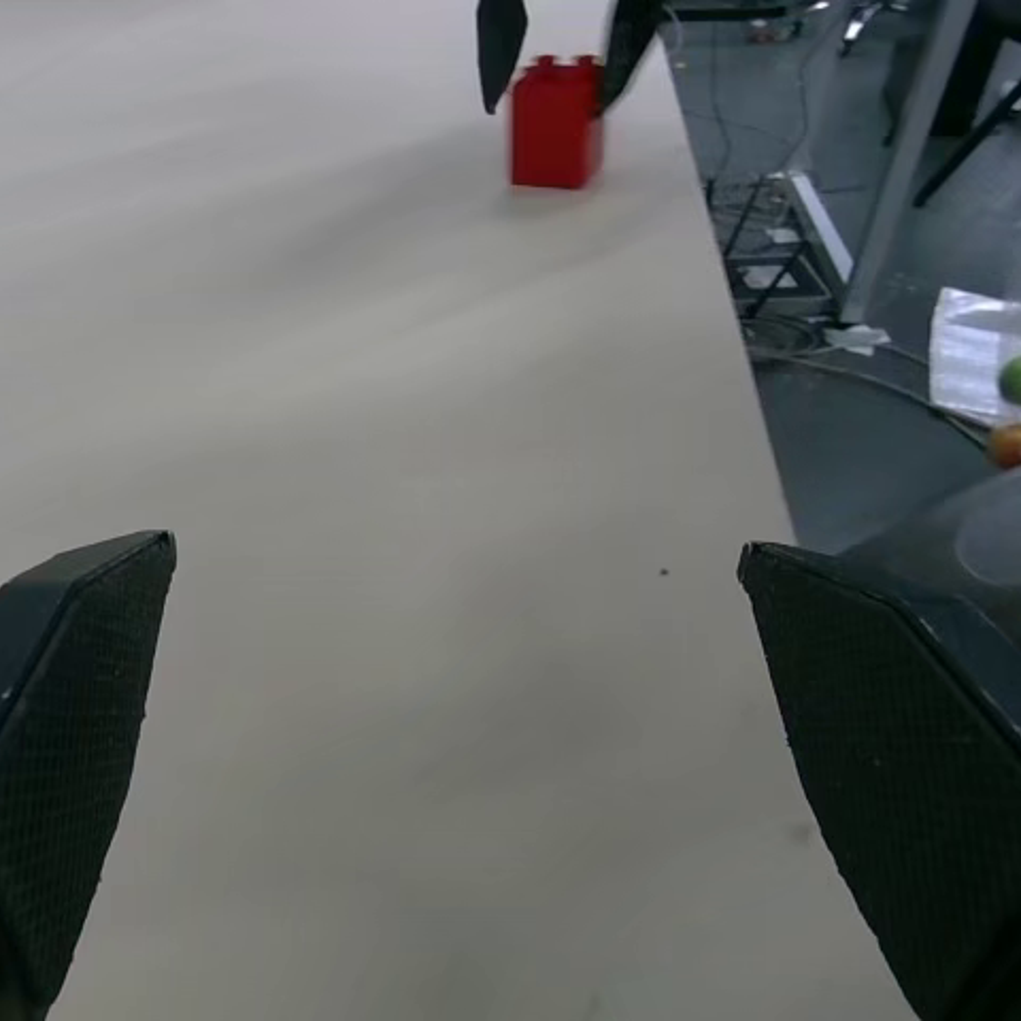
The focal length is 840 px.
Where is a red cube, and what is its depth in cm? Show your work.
Pixel: (554, 122)
Endpoints: (511, 122), (600, 122)
Size in pixels = 600 - 511 = 89 px
Real size ~ 3.5 cm
Depth = focal length * real size / size in pixels = 840 * 3.5 / 89 = 33.0 cm
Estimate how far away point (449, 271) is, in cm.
29.1
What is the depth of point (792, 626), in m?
0.090
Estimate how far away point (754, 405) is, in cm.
22.0
